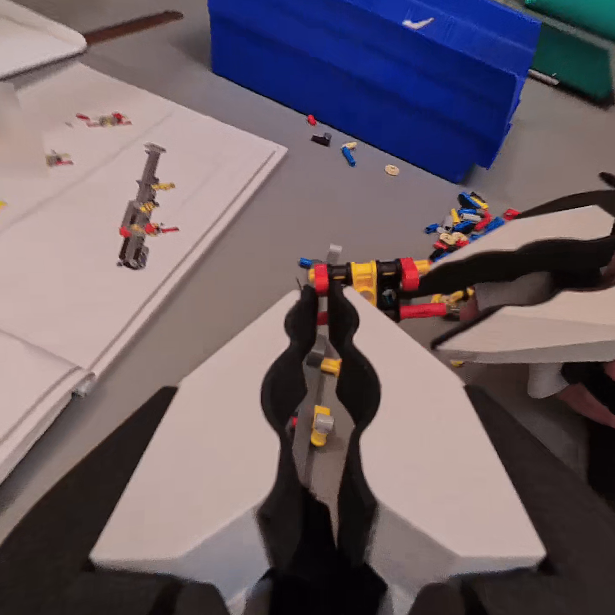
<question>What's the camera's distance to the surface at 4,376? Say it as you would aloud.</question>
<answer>two hundred one millimetres</answer>
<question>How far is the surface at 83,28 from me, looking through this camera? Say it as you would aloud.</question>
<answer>four hundred seventy-eight millimetres</answer>
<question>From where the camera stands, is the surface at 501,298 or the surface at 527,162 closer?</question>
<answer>the surface at 501,298</answer>
